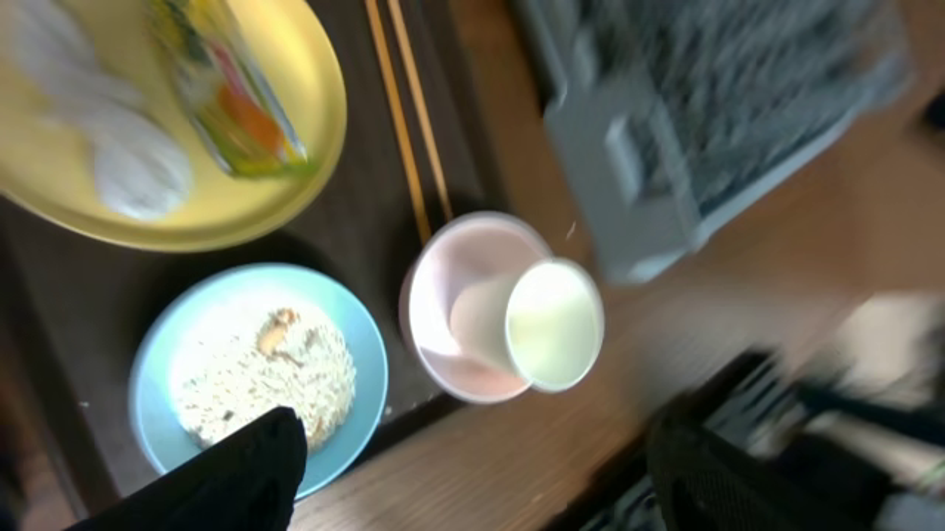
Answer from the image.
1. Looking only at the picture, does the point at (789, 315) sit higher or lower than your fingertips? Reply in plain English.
In the picture, the point at (789, 315) appears higher than the fingertips.
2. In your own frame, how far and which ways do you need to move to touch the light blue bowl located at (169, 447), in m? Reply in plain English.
0.148 m left, 0.107 m down and 0.096 m forward in the hand's frame.
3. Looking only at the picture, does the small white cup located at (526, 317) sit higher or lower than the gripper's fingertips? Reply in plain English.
The small white cup located at (526, 317) is higher in the picture.
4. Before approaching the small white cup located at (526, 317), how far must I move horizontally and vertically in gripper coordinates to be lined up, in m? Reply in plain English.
The alignment correction needed for the small white cup located at (526, 317) in gripper coordinates is 0.037 m right and 0.115 m down.
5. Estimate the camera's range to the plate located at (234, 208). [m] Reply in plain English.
About 0.278 m from the camera.
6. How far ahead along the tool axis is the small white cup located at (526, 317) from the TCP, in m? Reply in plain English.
Roughly 0.227 m ahead of the tips.
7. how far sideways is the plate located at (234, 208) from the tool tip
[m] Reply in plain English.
That's 0.141 m left.
